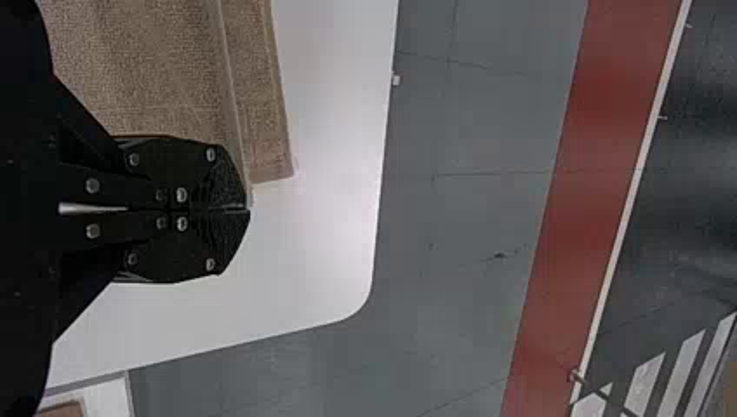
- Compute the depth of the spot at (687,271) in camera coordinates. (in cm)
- 339.7 cm.
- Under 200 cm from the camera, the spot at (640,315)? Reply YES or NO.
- NO.
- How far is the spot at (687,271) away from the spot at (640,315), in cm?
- 77.0 cm.
